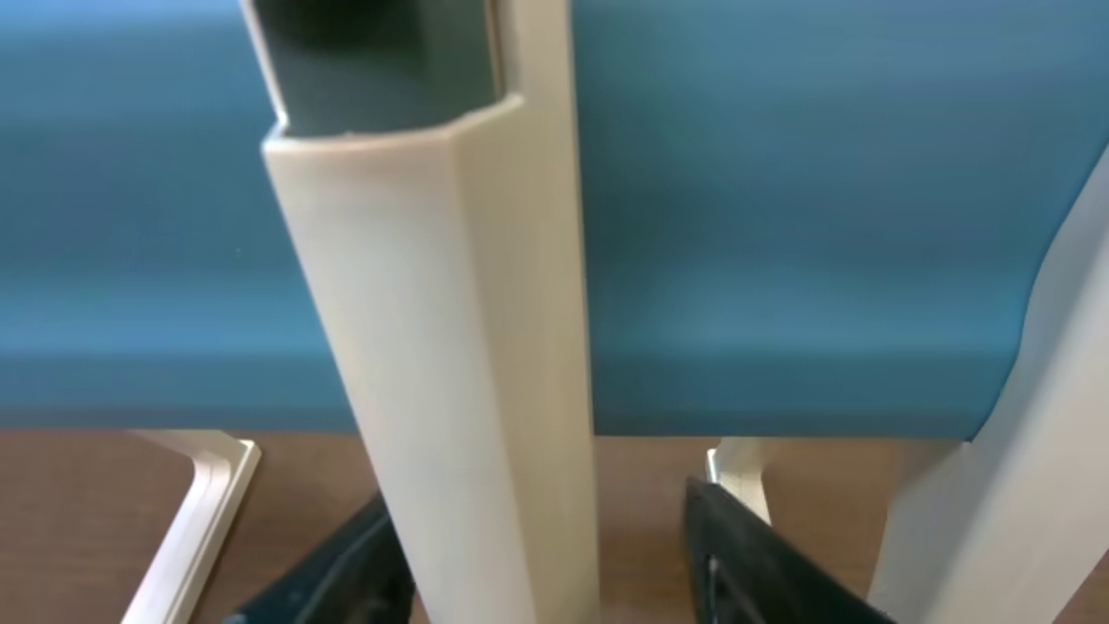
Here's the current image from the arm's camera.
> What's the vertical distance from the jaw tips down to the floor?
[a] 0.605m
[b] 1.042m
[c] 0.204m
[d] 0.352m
c
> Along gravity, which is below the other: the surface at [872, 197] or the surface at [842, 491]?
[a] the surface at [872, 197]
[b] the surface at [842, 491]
b
